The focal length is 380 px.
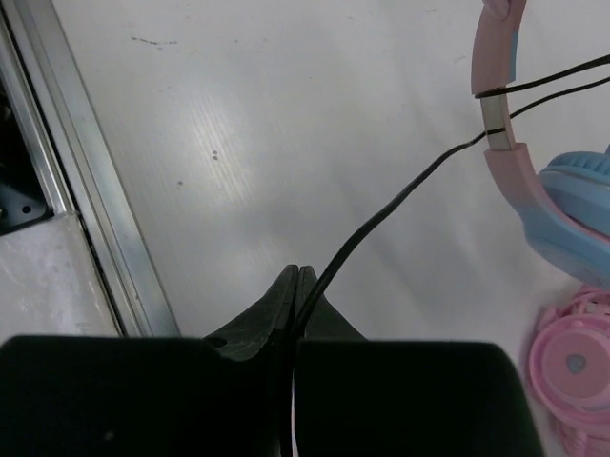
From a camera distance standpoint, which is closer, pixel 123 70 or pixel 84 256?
pixel 84 256

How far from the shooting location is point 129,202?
321 millimetres

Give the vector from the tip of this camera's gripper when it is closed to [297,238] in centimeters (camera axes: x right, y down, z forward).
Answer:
(-0.8, -0.7, 19.7)

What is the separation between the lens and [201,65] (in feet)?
1.160

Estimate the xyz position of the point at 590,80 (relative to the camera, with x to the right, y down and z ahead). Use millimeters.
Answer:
(343, -180, 458)

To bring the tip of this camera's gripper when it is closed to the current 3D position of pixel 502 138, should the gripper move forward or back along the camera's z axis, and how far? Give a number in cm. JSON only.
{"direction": "forward", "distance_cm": 4.9}

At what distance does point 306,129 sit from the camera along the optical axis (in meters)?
0.366

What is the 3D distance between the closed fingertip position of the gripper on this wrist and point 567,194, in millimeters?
154

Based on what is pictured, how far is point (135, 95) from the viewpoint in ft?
1.102

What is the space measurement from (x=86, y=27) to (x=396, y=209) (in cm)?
33.4

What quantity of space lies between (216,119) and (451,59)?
27.0 centimetres

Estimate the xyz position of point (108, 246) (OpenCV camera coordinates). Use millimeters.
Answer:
(-172, 17, 312)

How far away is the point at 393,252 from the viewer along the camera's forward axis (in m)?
0.365

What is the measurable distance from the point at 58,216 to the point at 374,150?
28.7 cm

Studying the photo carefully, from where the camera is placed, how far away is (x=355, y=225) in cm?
36.1

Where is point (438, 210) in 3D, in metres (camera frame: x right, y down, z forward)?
(0.129, -0.015, 0.383)

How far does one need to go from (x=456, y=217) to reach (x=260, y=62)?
0.827ft

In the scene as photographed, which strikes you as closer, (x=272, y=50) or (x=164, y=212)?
(x=164, y=212)

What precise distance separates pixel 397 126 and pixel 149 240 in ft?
0.871

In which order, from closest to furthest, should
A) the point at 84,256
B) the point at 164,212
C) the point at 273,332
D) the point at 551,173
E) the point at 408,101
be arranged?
1. the point at 273,332
2. the point at 551,173
3. the point at 84,256
4. the point at 164,212
5. the point at 408,101

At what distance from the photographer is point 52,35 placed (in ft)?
1.107

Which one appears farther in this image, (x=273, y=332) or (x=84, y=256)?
(x=84, y=256)

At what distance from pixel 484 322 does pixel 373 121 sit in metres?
0.233

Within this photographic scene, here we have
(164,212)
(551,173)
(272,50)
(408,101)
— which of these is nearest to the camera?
(551,173)

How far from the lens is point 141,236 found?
0.319 m

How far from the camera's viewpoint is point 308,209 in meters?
0.353

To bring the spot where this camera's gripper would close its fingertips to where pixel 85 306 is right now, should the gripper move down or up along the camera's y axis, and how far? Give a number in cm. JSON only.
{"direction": "down", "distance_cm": 4.4}
